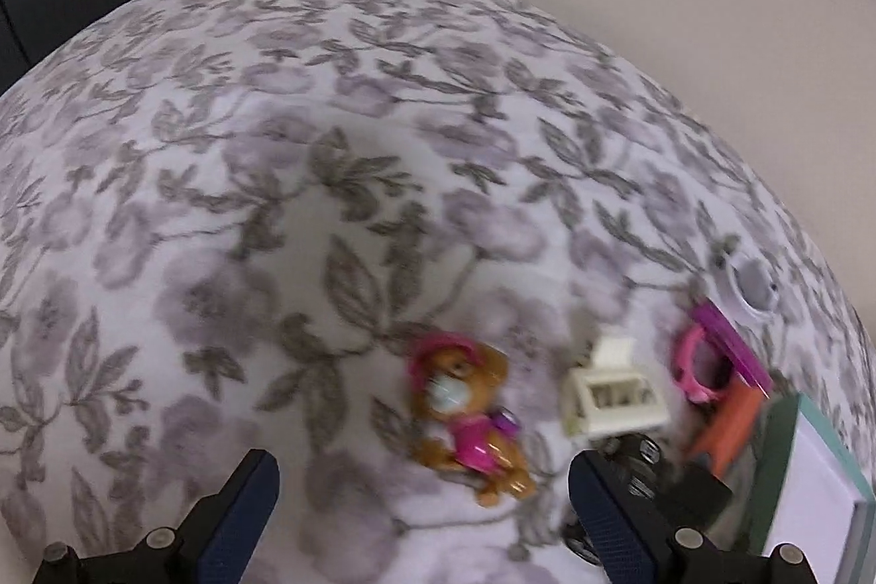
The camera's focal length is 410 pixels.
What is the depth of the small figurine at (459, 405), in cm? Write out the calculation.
Real size ≈ 7.8 cm
Edge pixels: (443, 332), (482, 505)
Apparent size = √((482 - 443)² + (505 - 332)²) = 177 px
Distance from the camera = focal length · real size / apparent size = 410 · 7.8 / 177 = 18.1 cm
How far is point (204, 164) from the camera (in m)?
0.22
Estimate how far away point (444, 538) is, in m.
0.17
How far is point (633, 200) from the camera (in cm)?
25.9
